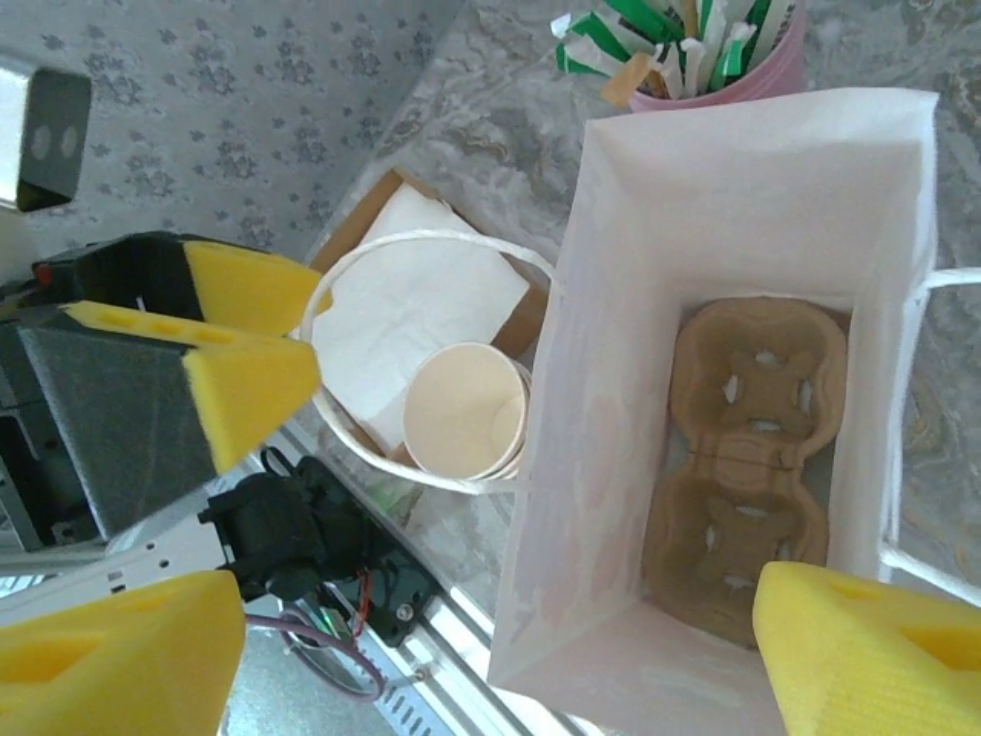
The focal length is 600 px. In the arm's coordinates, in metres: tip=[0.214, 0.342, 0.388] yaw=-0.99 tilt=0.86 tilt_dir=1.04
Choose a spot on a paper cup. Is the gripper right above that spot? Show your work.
Paper cup: pixel (468, 407)
Where the gripper would land: (744, 563)
Gap right in the image ≈ -0.137 m
Gap up in the image ≈ 0.097 m
Image right, in the arm's axes = (cos(yaw), sin(yaw)) = (cos(-0.99), sin(-0.99)) = (0.549, -0.836)
Image up, in the arm's axes = (-sin(yaw), cos(yaw)) = (0.836, 0.549)
Move = gap right * image right + gap up * image up = -0.137 * (0.549, -0.836) + 0.097 * (0.836, 0.549) = (0.006, 0.168) m
New position = tip + move = (0.214, 0.342) + (0.006, 0.168) = (0.220, 0.510) m
Distance to move = sqrt(0.006^2 + 0.168^2) = 0.168 m
Lined up (within 0.02 m)? 0.168 >= 0.02, so no
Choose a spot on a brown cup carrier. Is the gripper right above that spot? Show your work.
Brown cup carrier: pixel (744, 460)
Where the gripper would land: (744, 563)
Gap right in the image ≈ 0.011 m
Gap up in the image ≈ 0.063 m
Image right, in the arm's axes = (cos(yaw), sin(yaw)) = (cos(-0.99), sin(-0.99)) = (0.549, -0.836)
Image up, in the arm's axes = (-sin(yaw), cos(yaw)) = (0.836, 0.549)
Move = gap right * image right + gap up * image up = 0.011 * (0.549, -0.836) + 0.063 * (0.836, 0.549) = (0.059, 0.025) m
New position = tip + move = (0.214, 0.342) + (0.059, 0.025) = (0.273, 0.367) m
Distance to move = sqrt(0.059^2 + 0.025^2) = 0.064 m
Lined up (within 0.02 m)? 0.064 >= 0.02, so no
